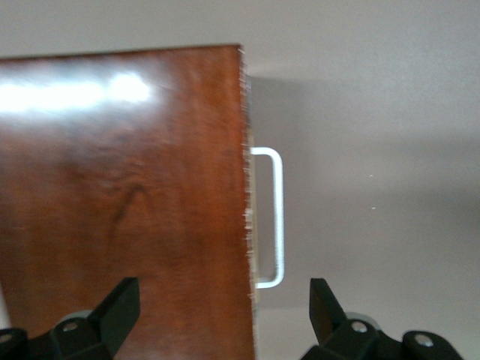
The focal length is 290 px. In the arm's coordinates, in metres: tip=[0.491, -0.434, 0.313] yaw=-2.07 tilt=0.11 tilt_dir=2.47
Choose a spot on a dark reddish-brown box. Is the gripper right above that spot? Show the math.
Dark reddish-brown box: pixel (121, 195)
Spot straight below the gripper: (233, 227)
Offset right in the picture ≈ -0.102 m
Offset up in the picture ≈ 0.032 m
Picture right, in the arm's axes = (cos(yaw), sin(yaw)) = (cos(-2.07), sin(-2.07)) = (-0.479, -0.878)
Picture up, in the arm's axes = (-sin(yaw), cos(yaw)) = (0.878, -0.479)
Move = offset right × picture right + offset up × picture up = -0.102 × (-0.479, -0.878) + 0.032 × (0.878, -0.479) = (0.077, 0.074) m
Target = tip + move = (0.491, -0.434) + (0.077, 0.074) = (0.568, -0.360) m
Length of the move = √(0.077² + 0.074²) = 0.107 m
Lined up (within 0.02 m)? 0.107 ≥ 0.02, so no
